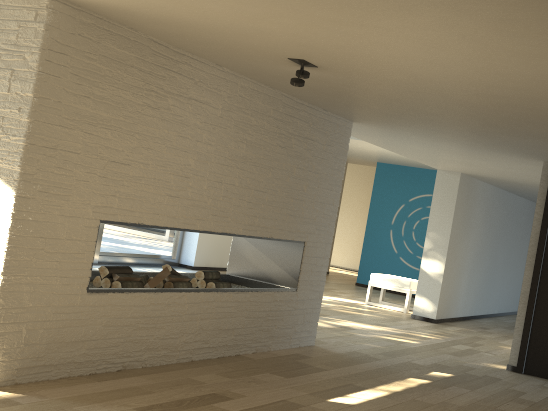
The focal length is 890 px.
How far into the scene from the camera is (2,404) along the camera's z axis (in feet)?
13.6

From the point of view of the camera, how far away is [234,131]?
5996 mm

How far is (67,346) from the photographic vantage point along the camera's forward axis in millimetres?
4860

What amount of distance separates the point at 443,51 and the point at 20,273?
2.33 m

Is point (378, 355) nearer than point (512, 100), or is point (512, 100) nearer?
point (512, 100)

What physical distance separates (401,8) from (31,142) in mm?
2004

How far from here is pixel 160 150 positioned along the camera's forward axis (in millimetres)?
5310

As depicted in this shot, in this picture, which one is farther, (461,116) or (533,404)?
(533,404)

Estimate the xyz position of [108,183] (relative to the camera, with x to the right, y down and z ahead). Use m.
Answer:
(-0.91, -0.12, 4.94)

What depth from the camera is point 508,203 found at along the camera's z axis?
13550mm

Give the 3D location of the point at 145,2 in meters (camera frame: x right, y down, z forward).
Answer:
(-0.60, -0.95, 4.16)

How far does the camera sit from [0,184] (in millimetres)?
4411

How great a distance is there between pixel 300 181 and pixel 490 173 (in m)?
4.34

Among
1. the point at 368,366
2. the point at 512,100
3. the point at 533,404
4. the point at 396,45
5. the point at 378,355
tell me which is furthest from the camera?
the point at 378,355

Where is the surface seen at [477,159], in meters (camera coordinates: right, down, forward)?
(2.09, -0.47, 9.05)

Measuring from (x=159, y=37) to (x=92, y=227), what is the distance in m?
1.14

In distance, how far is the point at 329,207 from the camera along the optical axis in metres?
7.48

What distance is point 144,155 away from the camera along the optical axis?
5188mm

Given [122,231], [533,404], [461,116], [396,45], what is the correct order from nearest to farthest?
1. [396,45]
2. [461,116]
3. [533,404]
4. [122,231]

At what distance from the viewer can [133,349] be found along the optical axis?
5376 mm

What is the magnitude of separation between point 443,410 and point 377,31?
2.87 meters

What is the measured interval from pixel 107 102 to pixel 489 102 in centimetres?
224

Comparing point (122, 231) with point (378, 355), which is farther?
point (122, 231)
